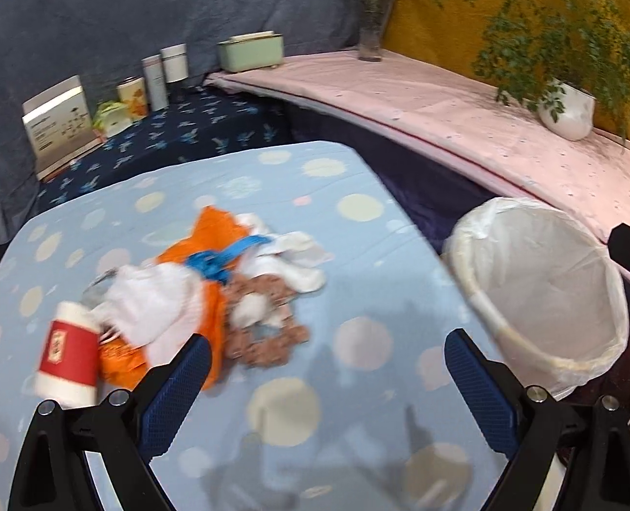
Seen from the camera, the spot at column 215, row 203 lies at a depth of 36.2 cm.
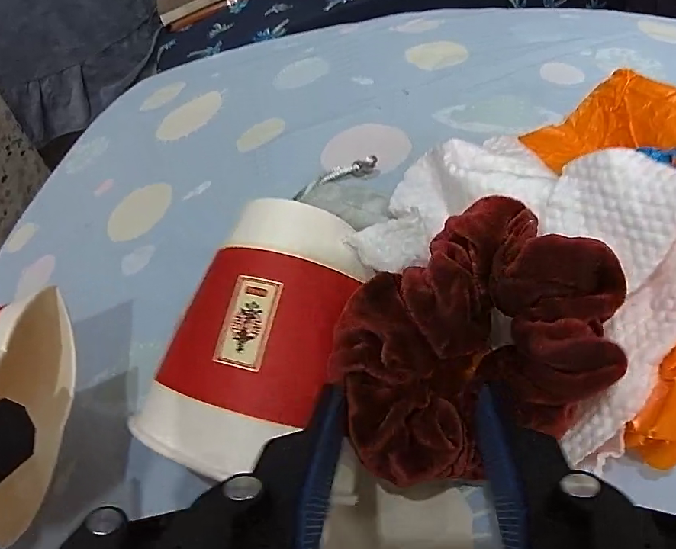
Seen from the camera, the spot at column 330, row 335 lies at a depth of 13.4 cm.
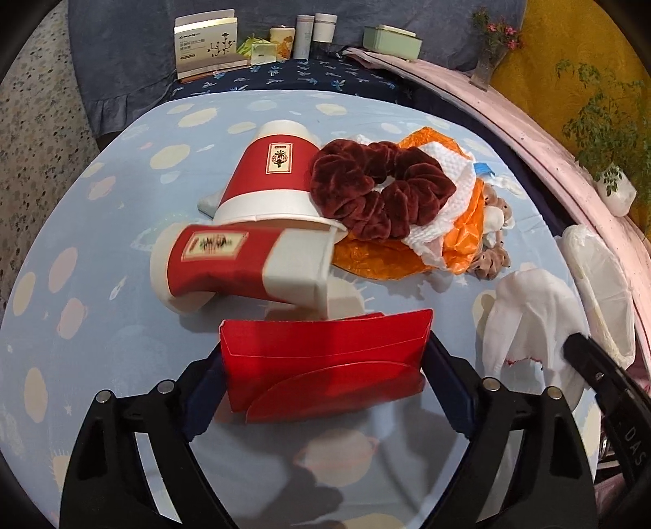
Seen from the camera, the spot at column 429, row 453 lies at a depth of 10.2 cm.
